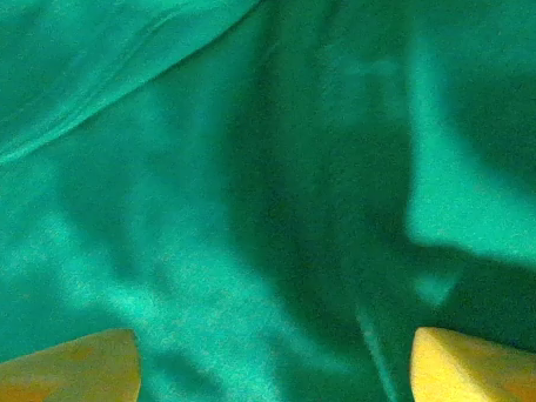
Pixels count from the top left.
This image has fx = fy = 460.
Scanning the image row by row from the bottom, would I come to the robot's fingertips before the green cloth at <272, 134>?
Yes.
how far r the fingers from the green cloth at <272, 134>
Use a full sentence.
From the end effector fingertips to the green cloth at <272, 134> it is 0.045 m.
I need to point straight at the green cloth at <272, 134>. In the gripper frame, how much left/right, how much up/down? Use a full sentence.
To line the gripper up with the green cloth at <272, 134> in its own frame, it should move 0.001 m left and 0.038 m up.
